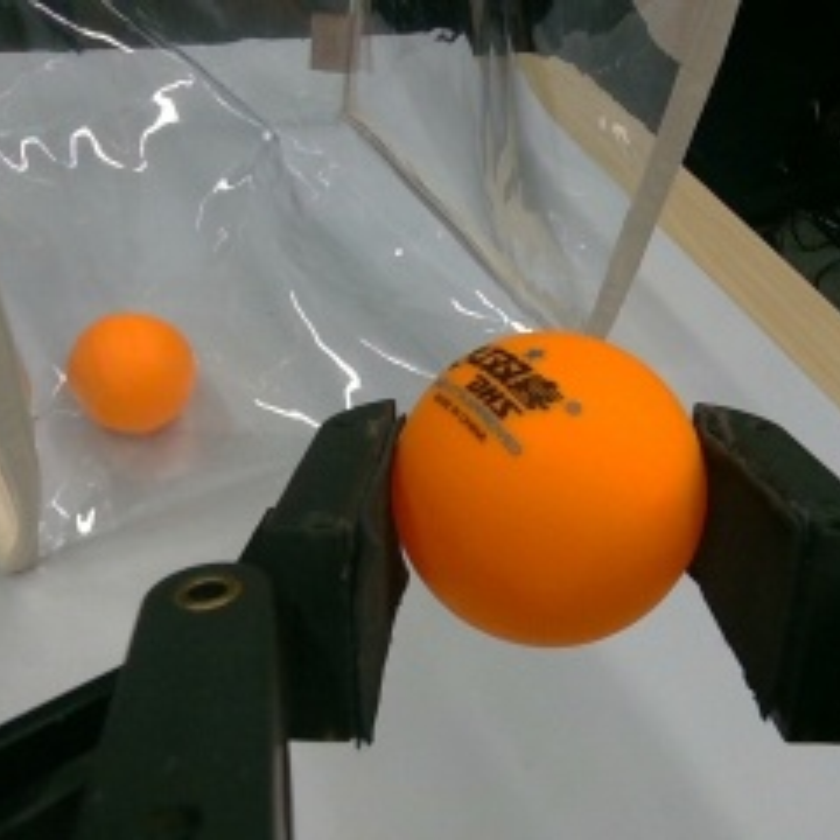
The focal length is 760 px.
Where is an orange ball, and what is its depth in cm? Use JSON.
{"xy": [547, 477], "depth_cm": 7.0}
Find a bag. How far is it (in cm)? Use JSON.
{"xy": [341, 183], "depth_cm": 37.9}
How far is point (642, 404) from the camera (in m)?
0.08
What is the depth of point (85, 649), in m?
0.22
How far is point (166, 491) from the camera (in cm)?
25.5
